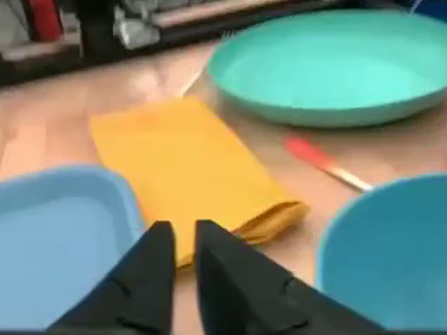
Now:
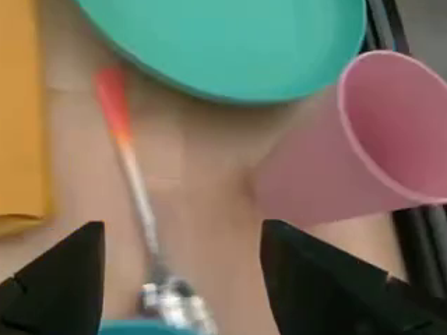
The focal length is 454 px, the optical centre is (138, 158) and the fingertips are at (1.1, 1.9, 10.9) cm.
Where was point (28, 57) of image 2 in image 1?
[240, 145]
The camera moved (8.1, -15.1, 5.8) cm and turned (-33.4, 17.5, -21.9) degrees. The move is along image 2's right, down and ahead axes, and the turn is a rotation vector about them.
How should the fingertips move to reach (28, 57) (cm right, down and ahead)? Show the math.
Match in image 1: (240, 145)
Lens distortion: small
Without the rotation = (240, 145) rotated by (33.4, -17.5, 21.9) degrees = (159, -129)
Parallax in y = -129 - 57 = -186 px
Pixels from centre = -129 - 158 = -287 px
Depth = (focal length * move down - pixels from centre * move ahead) / parallax = (454 * (-15.1) - (-287) * 5.8) / (-186) = (-6855.4 - (-1664.6)) / (-186) = -5190.8 / (-186) = 27.9 cm
Right of the camera = (x - centre x) * depth / focal length = (28 - 138) * 27.9 / 454 = -6.8 cm
Down from the camera = (y - centre y) * depth / focal length = (57 - 158) * 27.9 / 454 = -6.2 cm
Offset = (right, down, depth) - fingertips = (-6.8, -6.2, 27.9) - (1.1, 1.9, 10.9) = (-7.9, -8.1, 17.0) cm
Would the fingertips close on that exact spot? no
